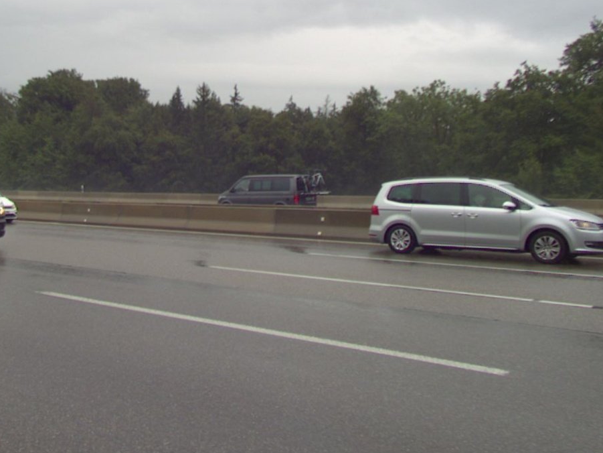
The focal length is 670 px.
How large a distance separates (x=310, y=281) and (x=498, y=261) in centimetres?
562

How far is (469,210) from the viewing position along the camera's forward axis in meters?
14.7

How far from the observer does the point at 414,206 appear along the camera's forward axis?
15.3 m

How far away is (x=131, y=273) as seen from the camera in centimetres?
1093

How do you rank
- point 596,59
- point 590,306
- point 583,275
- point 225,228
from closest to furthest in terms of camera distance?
1. point 590,306
2. point 583,275
3. point 225,228
4. point 596,59

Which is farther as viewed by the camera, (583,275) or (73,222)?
(73,222)

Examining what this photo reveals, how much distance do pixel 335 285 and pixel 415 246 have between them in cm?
565

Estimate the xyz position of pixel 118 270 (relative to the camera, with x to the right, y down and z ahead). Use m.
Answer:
(-3.13, 0.75, 11.15)

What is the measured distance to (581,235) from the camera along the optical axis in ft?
46.8

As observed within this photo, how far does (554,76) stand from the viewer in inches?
2805

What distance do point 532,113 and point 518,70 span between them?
6756 mm

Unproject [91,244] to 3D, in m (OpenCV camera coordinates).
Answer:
(-5.26, 0.48, 16.19)

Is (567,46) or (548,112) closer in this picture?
(548,112)

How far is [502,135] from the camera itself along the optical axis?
72008 mm

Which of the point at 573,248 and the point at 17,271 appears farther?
the point at 573,248

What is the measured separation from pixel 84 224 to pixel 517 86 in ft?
195

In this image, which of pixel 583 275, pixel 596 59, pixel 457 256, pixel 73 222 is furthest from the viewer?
pixel 596 59

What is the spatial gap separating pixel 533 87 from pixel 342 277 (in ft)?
221

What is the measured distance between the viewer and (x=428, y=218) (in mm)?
15153

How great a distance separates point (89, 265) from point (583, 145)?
67457 millimetres

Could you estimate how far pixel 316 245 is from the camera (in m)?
19.9

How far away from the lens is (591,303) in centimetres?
886

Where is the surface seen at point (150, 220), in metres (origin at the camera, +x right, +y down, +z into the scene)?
(-5.45, -0.16, 23.60)
